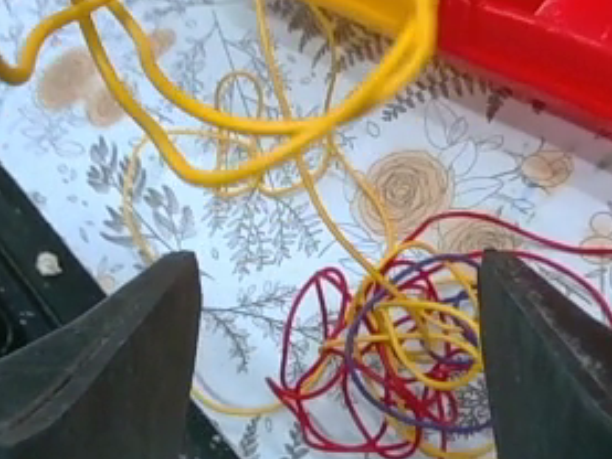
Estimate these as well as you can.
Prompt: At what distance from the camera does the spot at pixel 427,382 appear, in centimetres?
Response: 29.6 centimetres

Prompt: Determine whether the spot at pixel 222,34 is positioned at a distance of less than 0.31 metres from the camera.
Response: no

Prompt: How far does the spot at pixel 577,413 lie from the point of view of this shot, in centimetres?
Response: 8.7 centimetres

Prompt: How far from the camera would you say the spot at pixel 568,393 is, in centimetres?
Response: 9.1 centimetres

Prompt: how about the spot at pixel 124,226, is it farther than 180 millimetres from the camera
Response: yes

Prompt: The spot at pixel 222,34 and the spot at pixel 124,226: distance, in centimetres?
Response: 10.7 centimetres

